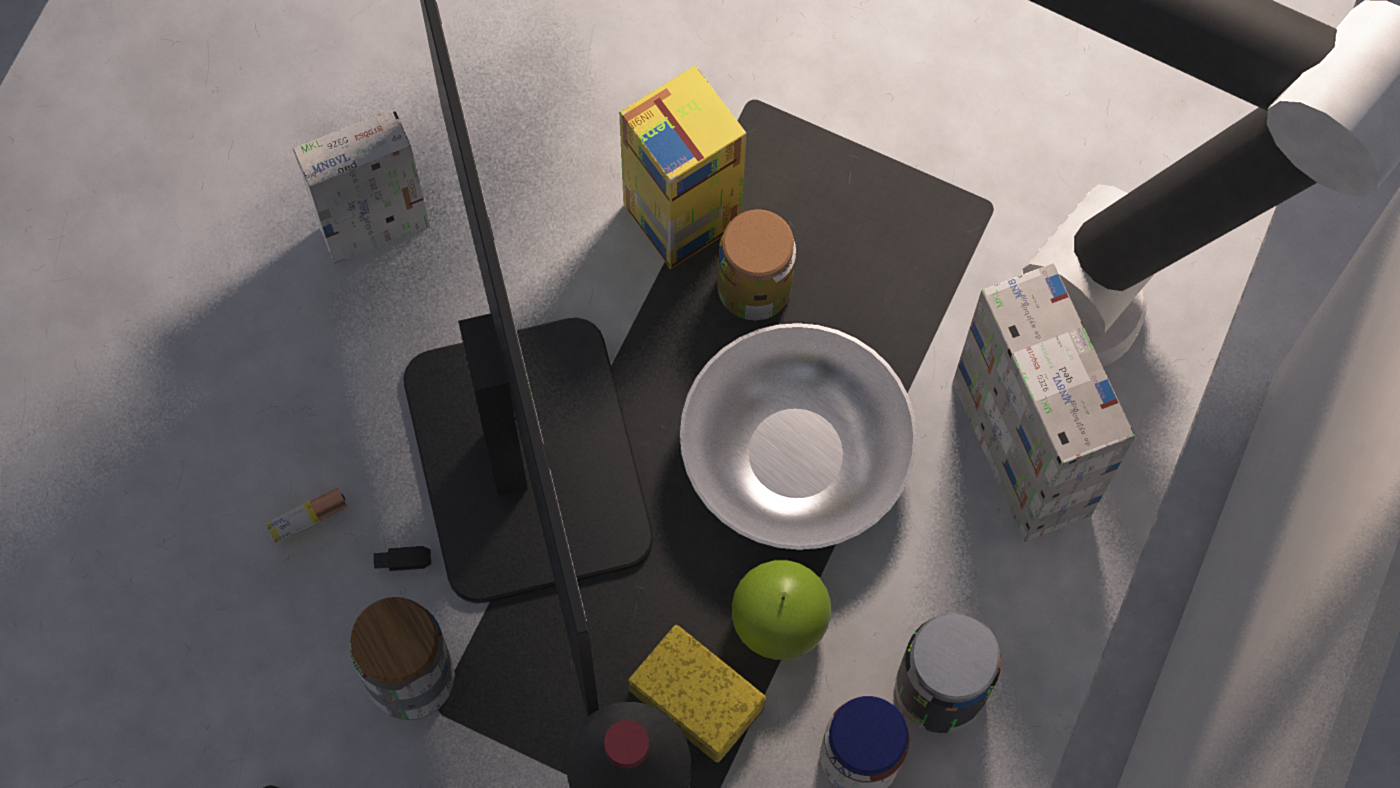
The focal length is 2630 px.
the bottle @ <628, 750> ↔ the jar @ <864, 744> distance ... 28 cm
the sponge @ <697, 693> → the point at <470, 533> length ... 23 cm
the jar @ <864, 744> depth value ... 200 cm
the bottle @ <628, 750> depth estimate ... 178 cm
